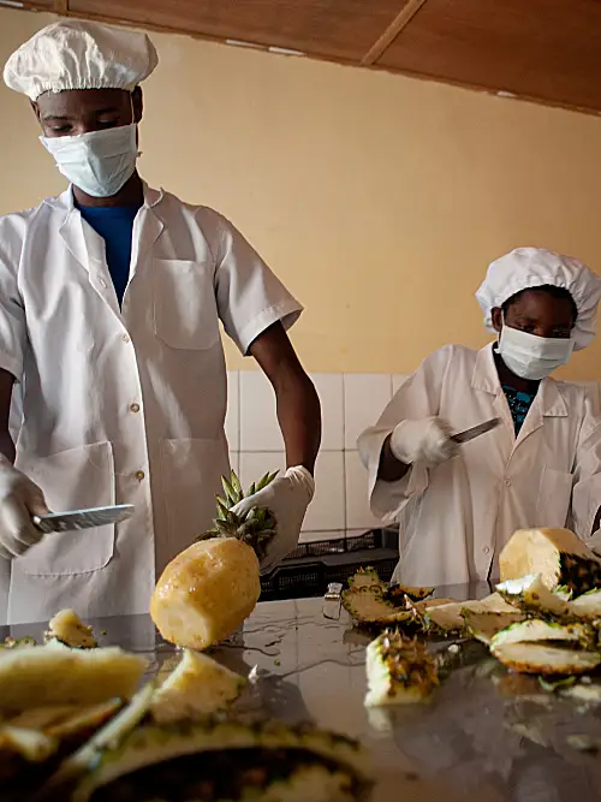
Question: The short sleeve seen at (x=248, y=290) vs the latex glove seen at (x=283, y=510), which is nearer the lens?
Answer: the latex glove

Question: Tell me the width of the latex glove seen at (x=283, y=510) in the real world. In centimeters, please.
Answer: 10 centimetres

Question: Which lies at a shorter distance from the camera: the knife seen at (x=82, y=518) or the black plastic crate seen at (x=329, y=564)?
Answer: the knife

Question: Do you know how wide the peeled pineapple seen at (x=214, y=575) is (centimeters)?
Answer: 11 centimetres

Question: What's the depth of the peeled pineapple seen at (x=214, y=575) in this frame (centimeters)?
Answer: 140 centimetres

